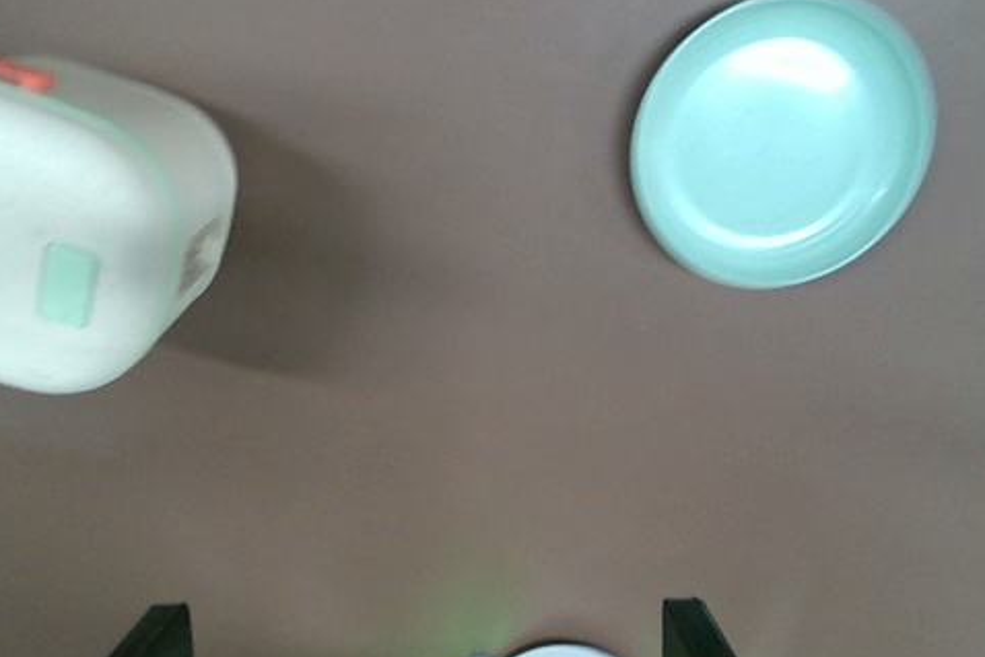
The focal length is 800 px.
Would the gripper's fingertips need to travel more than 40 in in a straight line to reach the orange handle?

no

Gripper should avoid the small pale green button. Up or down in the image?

down

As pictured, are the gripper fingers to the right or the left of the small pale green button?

right

